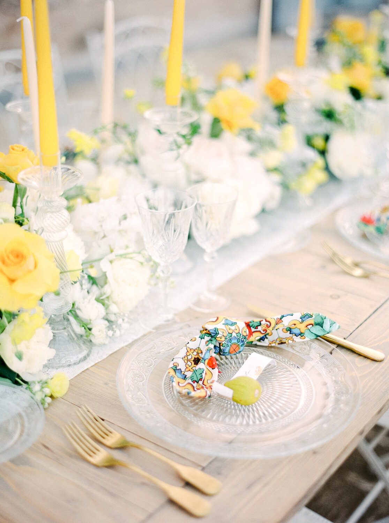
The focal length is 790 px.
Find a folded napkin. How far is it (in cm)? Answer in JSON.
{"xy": [233, 340], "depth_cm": 107.7}
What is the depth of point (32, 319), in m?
0.988
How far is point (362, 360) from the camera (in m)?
1.100
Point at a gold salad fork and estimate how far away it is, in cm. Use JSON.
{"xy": [111, 461], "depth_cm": 92.8}
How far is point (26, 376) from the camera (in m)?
1.016
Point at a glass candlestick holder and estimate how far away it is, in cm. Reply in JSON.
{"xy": [54, 243], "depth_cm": 102.7}
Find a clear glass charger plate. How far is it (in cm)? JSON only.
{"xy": [229, 425], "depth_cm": 96.9}
